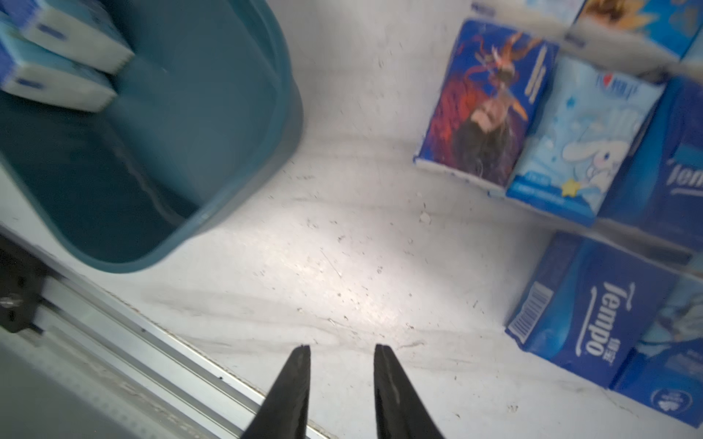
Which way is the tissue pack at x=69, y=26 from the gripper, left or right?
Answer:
Left
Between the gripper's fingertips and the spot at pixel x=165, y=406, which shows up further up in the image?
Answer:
The gripper's fingertips
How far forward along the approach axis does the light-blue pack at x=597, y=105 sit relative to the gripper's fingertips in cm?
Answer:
8cm
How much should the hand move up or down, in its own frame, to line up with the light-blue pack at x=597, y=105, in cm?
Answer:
Up: 8cm
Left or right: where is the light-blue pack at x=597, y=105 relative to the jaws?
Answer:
Right
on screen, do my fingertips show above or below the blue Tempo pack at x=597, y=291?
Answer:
Below
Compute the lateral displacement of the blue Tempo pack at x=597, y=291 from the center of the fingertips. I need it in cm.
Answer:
Right: 14cm
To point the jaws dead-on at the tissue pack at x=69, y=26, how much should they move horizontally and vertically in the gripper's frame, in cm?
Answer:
Left: 17cm, then up: 12cm
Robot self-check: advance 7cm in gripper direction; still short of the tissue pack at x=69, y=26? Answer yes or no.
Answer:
Yes
